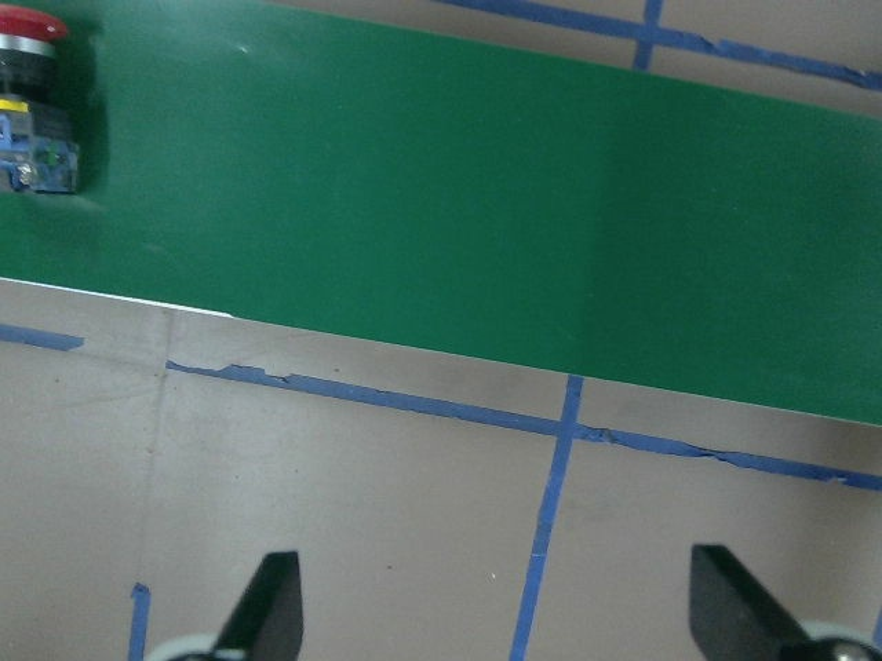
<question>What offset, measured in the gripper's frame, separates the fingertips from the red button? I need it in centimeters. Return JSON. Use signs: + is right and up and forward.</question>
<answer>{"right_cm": -20.6, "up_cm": 18.4, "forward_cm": 15.0}</answer>
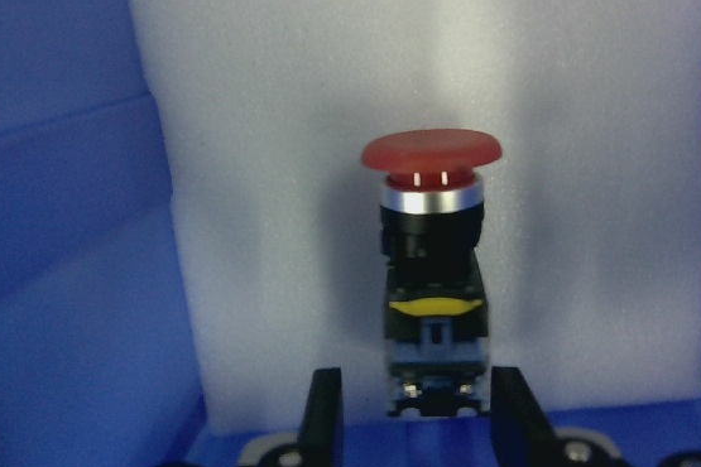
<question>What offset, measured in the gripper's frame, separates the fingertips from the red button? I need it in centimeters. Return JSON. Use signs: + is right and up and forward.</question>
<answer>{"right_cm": 0.2, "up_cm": 6.6, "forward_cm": 0.3}</answer>
